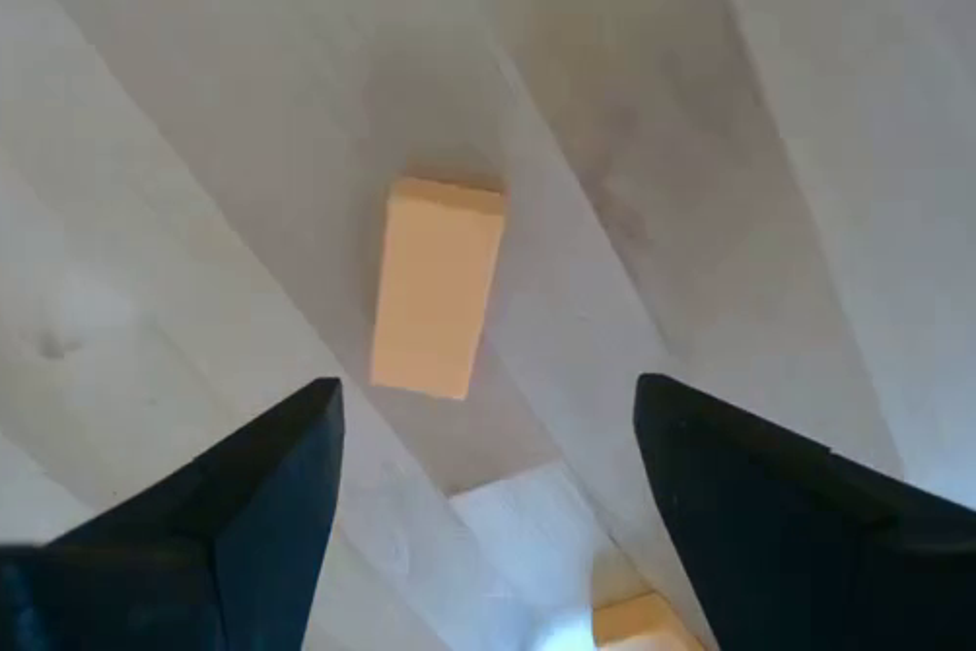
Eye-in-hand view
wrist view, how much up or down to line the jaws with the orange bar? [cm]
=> 0.1 up
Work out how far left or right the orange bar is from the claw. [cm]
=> 1.0 to the left
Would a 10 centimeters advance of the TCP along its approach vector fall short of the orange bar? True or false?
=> False
